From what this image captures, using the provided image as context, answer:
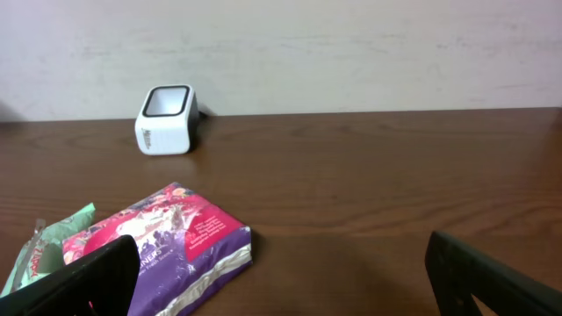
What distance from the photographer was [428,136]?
50.2 cm

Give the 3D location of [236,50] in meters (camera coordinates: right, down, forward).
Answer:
(-0.080, -0.204, 0.546)

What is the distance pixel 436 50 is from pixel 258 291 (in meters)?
0.53

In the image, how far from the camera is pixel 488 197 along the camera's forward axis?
35.8cm

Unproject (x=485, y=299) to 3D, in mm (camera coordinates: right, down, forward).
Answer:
(52, 36, 70)

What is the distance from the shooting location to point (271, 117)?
60.3 cm

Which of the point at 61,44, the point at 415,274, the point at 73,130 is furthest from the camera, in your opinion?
the point at 73,130

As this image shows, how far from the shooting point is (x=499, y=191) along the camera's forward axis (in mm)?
367

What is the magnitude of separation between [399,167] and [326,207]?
146 millimetres

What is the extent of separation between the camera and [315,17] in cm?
51.1

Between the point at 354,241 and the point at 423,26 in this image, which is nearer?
the point at 354,241

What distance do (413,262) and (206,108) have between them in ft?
1.59

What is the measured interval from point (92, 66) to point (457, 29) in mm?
707

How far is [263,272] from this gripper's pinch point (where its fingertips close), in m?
0.20

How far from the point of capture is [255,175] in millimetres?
425

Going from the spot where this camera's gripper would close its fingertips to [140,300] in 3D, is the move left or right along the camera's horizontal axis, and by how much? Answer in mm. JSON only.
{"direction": "left", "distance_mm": 98}

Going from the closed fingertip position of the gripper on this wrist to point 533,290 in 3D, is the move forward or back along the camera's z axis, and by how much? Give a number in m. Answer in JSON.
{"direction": "back", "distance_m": 0.034}

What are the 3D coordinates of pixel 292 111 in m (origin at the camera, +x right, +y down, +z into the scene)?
(0.031, -0.096, 0.609)

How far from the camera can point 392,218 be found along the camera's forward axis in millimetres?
335

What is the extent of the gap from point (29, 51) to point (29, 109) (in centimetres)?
13.7

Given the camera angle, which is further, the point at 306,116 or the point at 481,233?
the point at 306,116

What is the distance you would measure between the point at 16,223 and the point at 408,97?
2.203 ft

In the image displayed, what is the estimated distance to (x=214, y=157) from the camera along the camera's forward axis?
0.47 meters

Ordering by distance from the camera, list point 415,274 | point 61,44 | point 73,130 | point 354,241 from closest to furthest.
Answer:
point 415,274
point 354,241
point 61,44
point 73,130

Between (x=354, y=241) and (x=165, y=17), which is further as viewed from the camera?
(x=165, y=17)

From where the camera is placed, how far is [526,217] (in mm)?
327

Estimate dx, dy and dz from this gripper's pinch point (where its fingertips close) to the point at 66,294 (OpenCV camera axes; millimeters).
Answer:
(-47, -4, -31)
